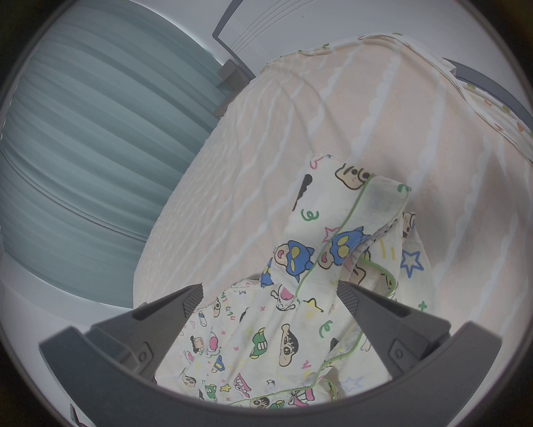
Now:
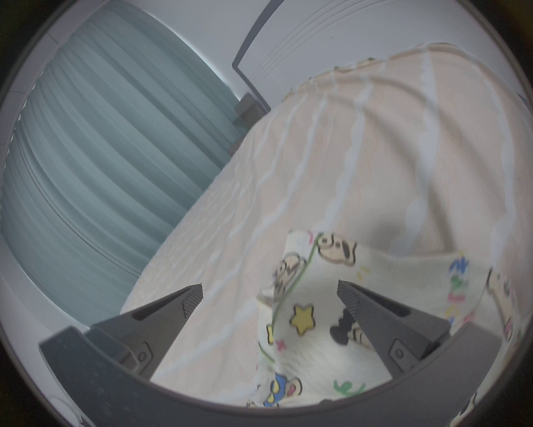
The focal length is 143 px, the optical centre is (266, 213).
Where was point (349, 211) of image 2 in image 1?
[281, 158]
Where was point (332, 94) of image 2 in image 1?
[283, 85]
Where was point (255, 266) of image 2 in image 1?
[239, 193]
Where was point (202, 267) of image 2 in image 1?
[206, 206]
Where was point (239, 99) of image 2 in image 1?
[222, 64]
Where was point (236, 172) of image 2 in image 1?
[224, 137]
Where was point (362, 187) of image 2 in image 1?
[288, 146]
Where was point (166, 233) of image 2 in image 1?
[166, 198]
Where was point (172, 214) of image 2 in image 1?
[170, 178]
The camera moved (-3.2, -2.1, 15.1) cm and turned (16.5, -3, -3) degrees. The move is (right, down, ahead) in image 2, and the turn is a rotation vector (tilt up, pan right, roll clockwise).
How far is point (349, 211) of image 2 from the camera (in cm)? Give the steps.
In image 1: (281, 158)
Lens distortion: too large to triangulate
Estimated depth: about 12.3 cm
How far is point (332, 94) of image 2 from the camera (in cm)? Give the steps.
In image 1: (283, 85)
Lens distortion: too large to triangulate
Estimated depth: about 15.8 cm
